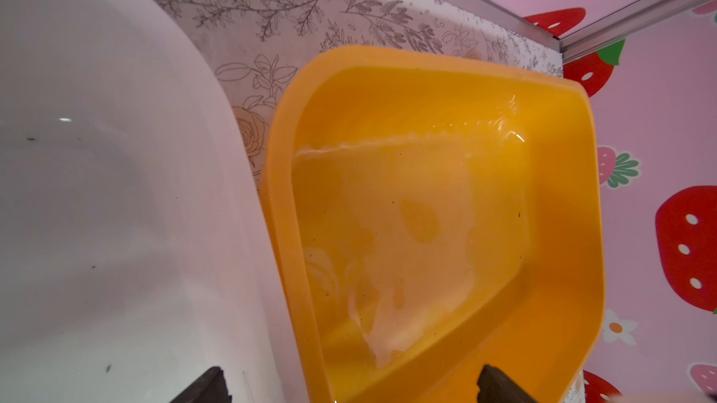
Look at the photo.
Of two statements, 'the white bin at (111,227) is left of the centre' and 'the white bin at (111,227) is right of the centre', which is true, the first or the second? the first
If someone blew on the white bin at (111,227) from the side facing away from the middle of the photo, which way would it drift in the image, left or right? right
